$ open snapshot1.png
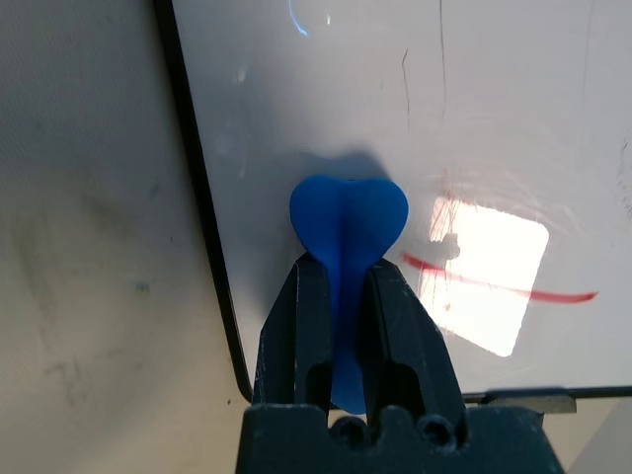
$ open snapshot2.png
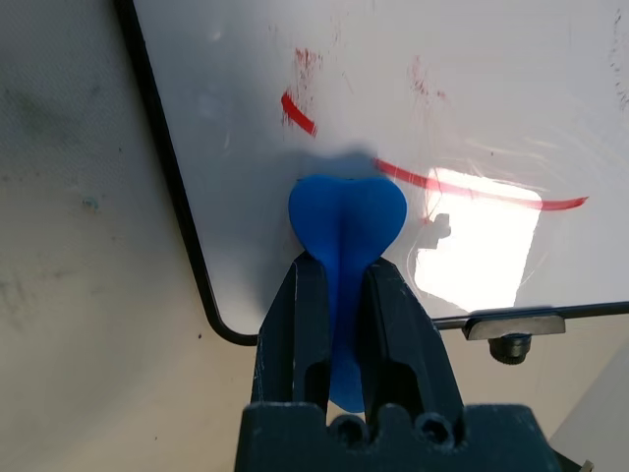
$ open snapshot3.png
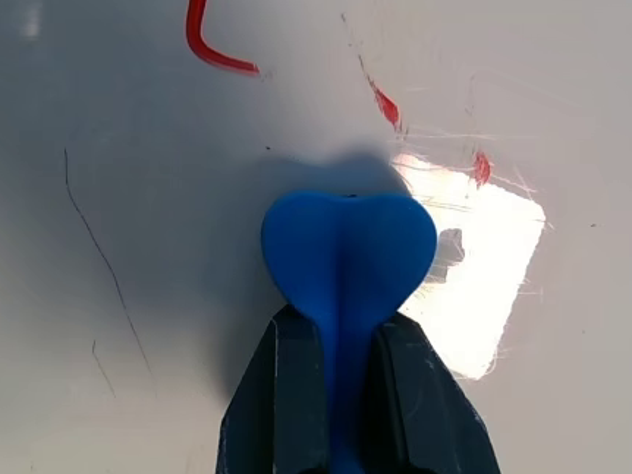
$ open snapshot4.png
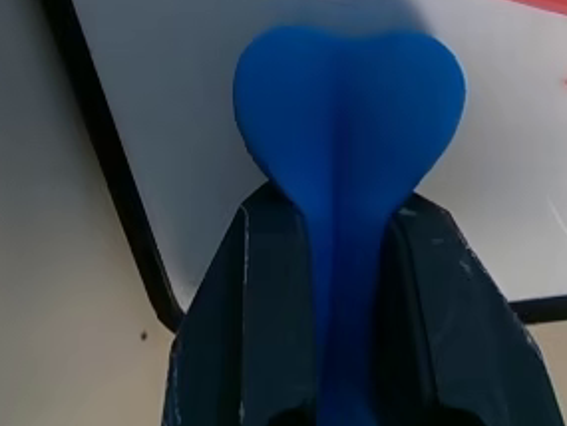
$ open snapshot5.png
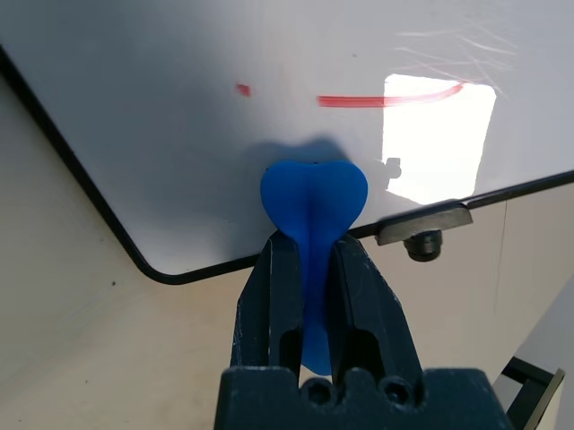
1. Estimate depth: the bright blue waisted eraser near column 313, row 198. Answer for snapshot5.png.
It's about 11.2 cm away.
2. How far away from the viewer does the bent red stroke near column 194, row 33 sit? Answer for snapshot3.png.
11.4 cm or so.
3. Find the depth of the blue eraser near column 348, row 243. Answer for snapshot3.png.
Around 11.5 cm.
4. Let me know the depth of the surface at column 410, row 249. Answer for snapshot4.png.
That's 10.2 cm.
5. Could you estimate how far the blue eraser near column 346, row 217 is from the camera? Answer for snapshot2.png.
Somewhere near 10.9 cm.
